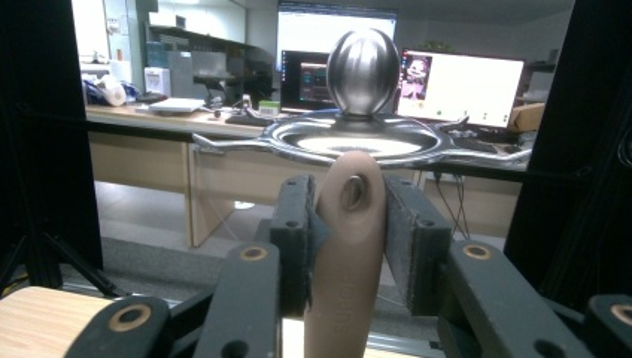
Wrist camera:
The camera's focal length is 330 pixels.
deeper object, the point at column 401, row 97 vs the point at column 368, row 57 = the point at column 401, row 97
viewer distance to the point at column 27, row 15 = 109.9 centimetres
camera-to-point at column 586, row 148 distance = 101.3 centimetres
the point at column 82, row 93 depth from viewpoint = 117.1 centimetres
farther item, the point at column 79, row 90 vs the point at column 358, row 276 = the point at column 79, row 90
